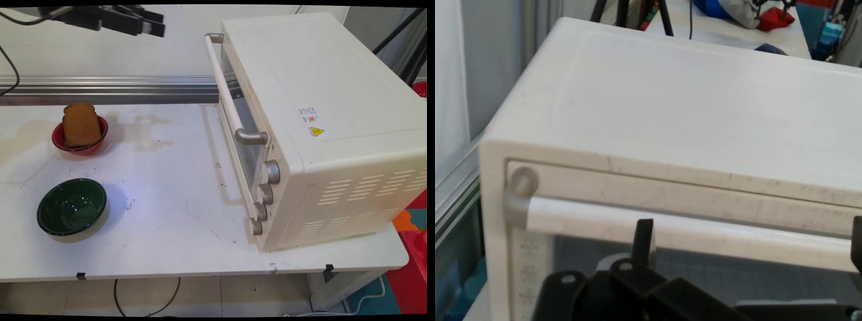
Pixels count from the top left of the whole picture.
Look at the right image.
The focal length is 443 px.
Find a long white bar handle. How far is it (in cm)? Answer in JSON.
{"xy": [693, 231], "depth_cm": 33.1}
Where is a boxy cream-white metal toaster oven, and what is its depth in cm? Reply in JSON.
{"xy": [714, 117], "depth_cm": 44.5}
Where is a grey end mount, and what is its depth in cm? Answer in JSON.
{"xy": [522, 190], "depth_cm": 33.8}
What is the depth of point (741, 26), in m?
1.602
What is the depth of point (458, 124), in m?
0.871
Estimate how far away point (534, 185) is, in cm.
35.1
